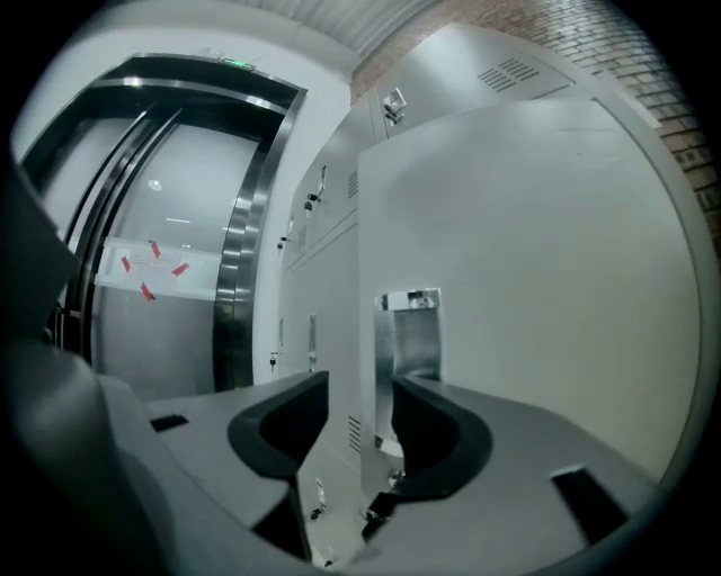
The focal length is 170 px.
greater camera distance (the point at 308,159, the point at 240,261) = The point at 308,159.
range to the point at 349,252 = 28.6 cm.
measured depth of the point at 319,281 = 36.5 cm.
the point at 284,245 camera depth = 69.4 cm.
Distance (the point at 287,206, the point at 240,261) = 36.7 cm.
